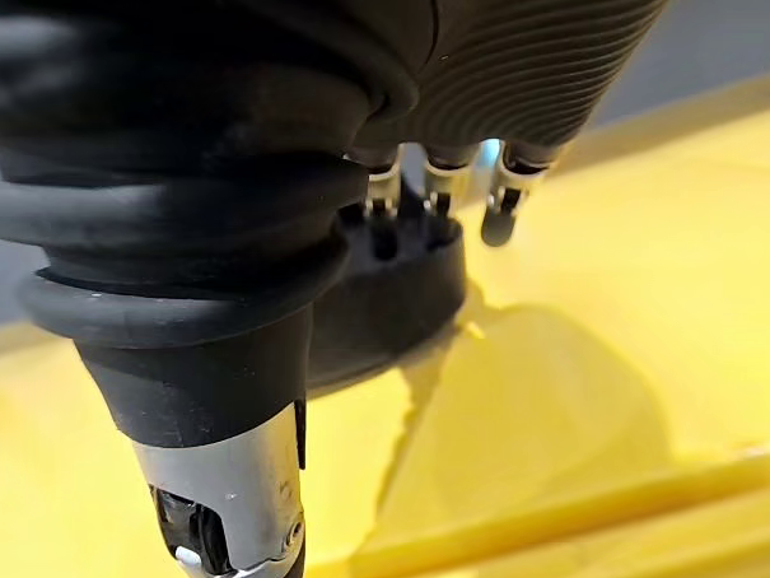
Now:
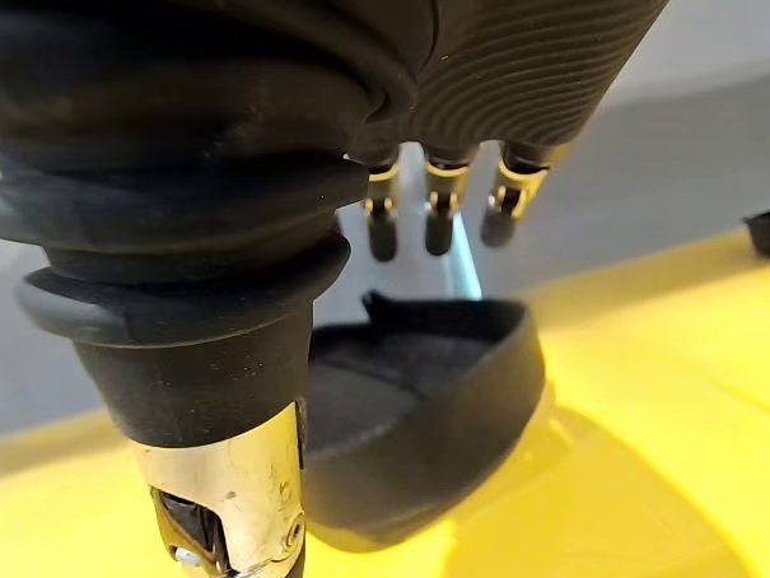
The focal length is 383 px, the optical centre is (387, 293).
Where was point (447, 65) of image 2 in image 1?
on the gripper
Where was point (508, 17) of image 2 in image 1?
on the gripper
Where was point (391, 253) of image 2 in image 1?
on the gripper
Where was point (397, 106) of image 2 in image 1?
on the gripper
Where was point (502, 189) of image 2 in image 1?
on the gripper
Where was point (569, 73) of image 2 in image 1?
on the gripper
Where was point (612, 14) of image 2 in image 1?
on the gripper
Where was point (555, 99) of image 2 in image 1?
on the gripper
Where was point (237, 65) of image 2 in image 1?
on the gripper
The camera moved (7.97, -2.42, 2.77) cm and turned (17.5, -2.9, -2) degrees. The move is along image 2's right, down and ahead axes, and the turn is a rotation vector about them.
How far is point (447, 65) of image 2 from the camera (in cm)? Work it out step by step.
In image 1: it moves with the camera, so can't triangulate
Depth ≈ 7.1 cm
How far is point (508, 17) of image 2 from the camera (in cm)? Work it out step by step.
In image 1: it moves with the camera, so can't triangulate
Depth ≈ 6.0 cm
